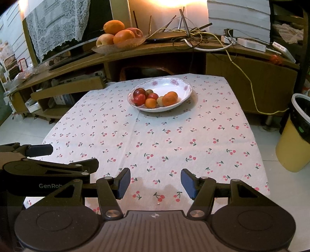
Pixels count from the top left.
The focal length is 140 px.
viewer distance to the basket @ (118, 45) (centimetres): 43.4
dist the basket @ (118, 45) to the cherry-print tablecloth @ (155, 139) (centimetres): 38.4
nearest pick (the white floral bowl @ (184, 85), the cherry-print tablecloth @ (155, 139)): cherry-print tablecloth
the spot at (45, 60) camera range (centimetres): 72.2
